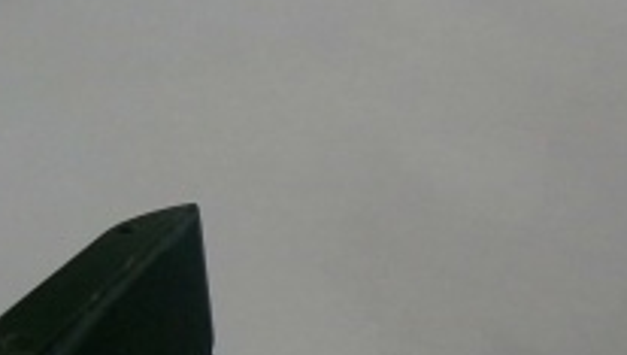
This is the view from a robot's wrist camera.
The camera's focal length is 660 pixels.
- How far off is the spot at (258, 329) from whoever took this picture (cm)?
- 19.0 centimeters
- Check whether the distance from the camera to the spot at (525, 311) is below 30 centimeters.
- yes
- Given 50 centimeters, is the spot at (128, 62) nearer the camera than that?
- yes
